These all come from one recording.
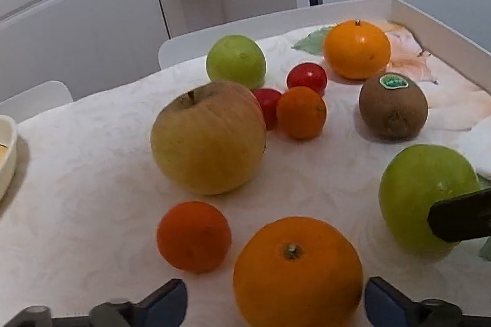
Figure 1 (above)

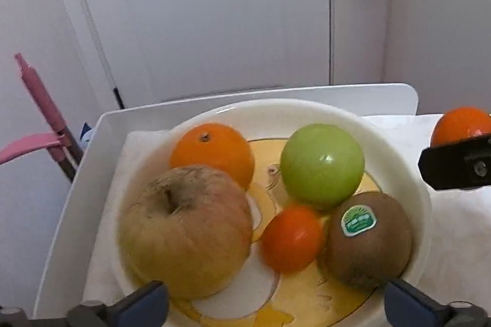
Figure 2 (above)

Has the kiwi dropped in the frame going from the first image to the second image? yes
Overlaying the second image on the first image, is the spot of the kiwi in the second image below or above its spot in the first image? below
